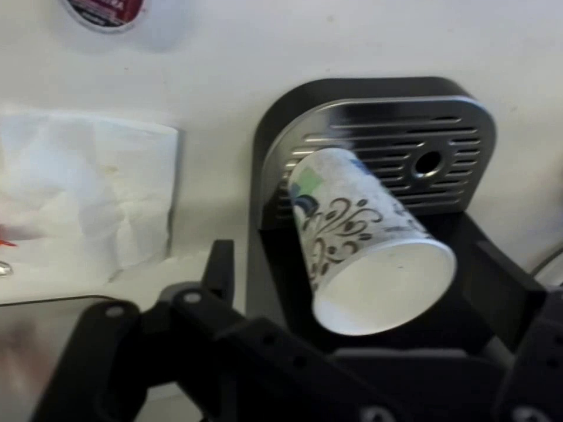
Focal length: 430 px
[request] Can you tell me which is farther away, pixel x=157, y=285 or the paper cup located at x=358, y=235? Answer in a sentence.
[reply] Of pixel x=157, y=285 and the paper cup located at x=358, y=235, the one farther from the camera is pixel x=157, y=285.
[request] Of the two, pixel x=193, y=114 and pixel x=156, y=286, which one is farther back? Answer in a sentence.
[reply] Of pixel x=193, y=114 and pixel x=156, y=286, the more distant from the viewpoint is pixel x=156, y=286.
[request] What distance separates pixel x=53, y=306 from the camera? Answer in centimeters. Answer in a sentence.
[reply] Measured from the camera, pixel x=53, y=306 is 41.0 centimetres away.
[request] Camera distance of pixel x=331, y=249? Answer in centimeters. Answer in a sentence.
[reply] Pixel x=331, y=249 sits 25.0 centimetres from the camera.
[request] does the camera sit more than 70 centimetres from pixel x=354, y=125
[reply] No.
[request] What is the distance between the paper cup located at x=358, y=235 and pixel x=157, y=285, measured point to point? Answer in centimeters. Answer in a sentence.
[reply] Taking depth into account, the paper cup located at x=358, y=235 and pixel x=157, y=285 are 26.4 centimetres apart.
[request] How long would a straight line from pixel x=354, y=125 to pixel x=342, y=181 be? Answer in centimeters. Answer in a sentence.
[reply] The estimated distance from pixel x=342, y=181 to pixel x=354, y=125 is 5.6 centimetres.
